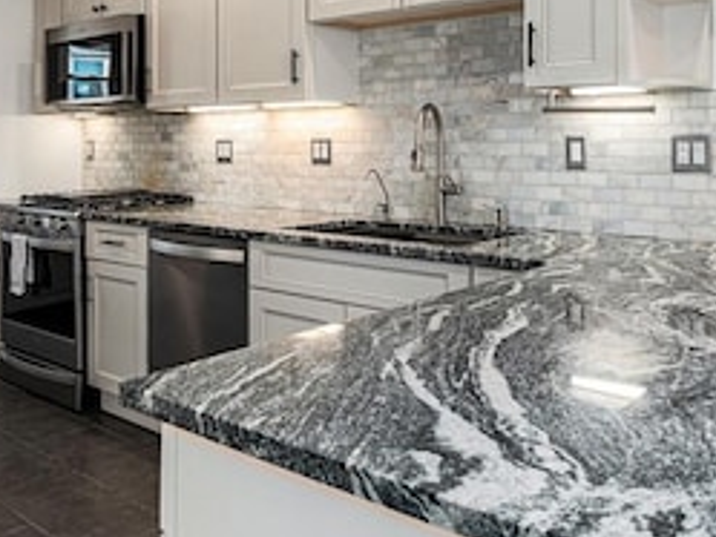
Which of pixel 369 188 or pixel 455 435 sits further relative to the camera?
pixel 369 188

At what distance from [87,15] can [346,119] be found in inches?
65.1

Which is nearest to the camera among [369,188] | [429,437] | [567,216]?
[429,437]

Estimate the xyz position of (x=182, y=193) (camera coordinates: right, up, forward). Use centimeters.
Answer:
(-92, 40, 429)

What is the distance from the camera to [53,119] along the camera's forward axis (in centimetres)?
470

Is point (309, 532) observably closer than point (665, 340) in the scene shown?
Yes

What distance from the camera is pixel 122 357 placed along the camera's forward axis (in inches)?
141

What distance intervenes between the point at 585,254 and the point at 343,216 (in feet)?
4.49

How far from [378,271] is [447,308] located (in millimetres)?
1094

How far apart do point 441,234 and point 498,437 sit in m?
2.21

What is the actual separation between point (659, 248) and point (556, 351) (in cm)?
133

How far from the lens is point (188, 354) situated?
3.28 metres

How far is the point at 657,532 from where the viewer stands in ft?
2.35

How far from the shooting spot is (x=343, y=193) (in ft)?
11.7

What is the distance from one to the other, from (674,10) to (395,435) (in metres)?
2.09

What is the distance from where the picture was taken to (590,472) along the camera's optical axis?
839 mm

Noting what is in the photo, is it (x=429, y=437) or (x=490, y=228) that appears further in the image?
(x=490, y=228)

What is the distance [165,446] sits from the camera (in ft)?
3.75

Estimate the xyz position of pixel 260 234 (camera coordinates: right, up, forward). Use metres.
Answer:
(-0.35, 0.14, 2.99)

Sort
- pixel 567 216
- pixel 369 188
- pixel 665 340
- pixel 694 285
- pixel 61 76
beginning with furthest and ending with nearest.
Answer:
pixel 61 76 → pixel 369 188 → pixel 567 216 → pixel 694 285 → pixel 665 340

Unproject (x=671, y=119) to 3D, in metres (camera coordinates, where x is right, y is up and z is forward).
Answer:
(0.98, 0.48, 2.61)

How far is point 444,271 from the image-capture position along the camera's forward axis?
8.30ft

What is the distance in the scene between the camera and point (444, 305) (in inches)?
64.4
